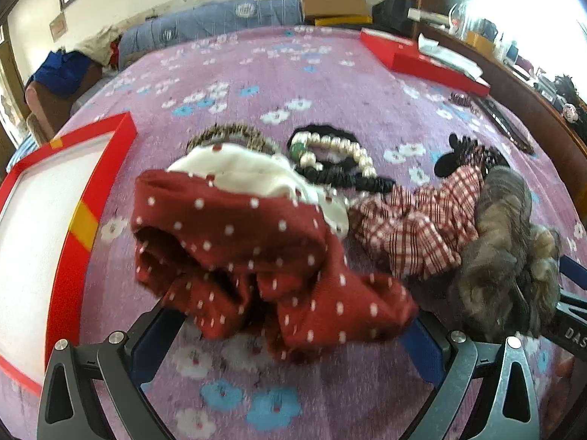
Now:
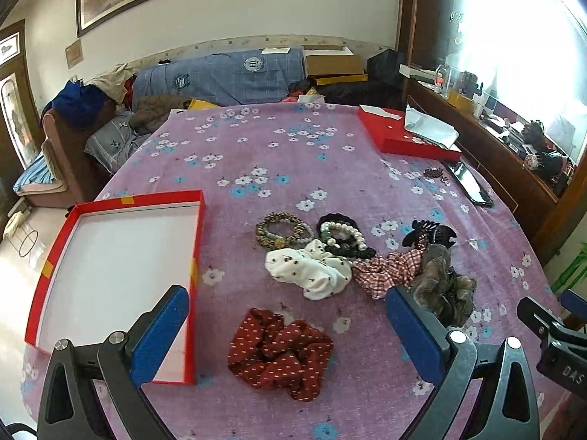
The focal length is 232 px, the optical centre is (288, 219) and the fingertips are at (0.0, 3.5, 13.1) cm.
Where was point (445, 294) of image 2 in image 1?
[519, 280]
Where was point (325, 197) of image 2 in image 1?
[308, 108]
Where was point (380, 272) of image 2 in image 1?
[406, 217]
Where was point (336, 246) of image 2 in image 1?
[315, 167]
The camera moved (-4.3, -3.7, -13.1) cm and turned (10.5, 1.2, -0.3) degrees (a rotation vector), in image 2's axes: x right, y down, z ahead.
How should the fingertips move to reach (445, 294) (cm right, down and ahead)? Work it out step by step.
Match in image 1: (519, 280)
Lens distortion: too large to triangulate
Estimated depth ≈ 19.2 cm
Right of the camera ≈ 16.4 cm
Down from the camera ≈ 7.8 cm
From the fingertips = (right, down, depth) - fingertips = (16.4, 7.8, 19.2) - (0.0, 3.5, 13.1) = (16.4, 4.3, 6.1) cm
Between the fingers? no
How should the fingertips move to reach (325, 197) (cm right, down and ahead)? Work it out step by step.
Match in image 1: (308, 108)
Lens distortion: too large to triangulate
Estimated depth ≈ 36.2 cm
Right of the camera = (x - centre x) * depth / focal length = (325 - 288) * 36.2 / 232 = 5.8 cm
Down from the camera = (y - centre y) * depth / focal length = (197 - 219) * 36.2 / 232 = -3.4 cm
From the fingertips = (right, down, depth) - fingertips = (5.8, -3.4, 36.2) - (0.0, 3.5, 13.1) = (5.8, -6.9, 23.1) cm
Between the fingers? no
